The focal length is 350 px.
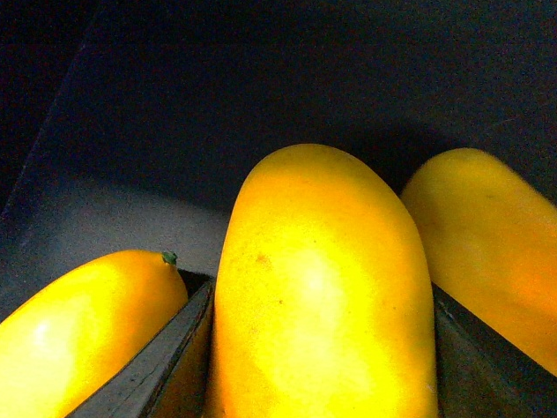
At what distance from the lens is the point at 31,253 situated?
16.6cm

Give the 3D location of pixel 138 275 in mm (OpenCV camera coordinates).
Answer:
(-43, 21, 108)

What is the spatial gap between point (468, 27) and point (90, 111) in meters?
0.195

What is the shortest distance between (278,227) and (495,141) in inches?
5.09

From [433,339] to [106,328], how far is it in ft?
0.278

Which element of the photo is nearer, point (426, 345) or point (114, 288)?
point (426, 345)

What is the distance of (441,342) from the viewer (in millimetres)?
81

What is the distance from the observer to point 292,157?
0.302ft

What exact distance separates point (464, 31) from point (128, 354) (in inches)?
7.88

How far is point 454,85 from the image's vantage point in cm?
16.8

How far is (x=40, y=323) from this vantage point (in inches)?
3.74

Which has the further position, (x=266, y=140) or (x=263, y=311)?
(x=266, y=140)

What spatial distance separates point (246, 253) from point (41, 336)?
62mm

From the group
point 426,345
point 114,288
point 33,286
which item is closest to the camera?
point 426,345

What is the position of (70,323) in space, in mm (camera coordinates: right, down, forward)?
(-57, 31, 95)

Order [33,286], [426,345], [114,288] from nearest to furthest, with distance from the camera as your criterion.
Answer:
[426,345]
[114,288]
[33,286]

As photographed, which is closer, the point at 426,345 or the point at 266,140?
the point at 426,345

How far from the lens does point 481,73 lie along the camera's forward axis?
0.168 metres

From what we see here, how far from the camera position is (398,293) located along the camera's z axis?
0.074 metres

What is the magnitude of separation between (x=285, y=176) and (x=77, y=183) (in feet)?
0.429

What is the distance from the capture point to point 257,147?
168 millimetres

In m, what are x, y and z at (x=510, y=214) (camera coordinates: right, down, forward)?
(0.075, 0.002, 0.113)

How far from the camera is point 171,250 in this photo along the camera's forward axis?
0.157 m
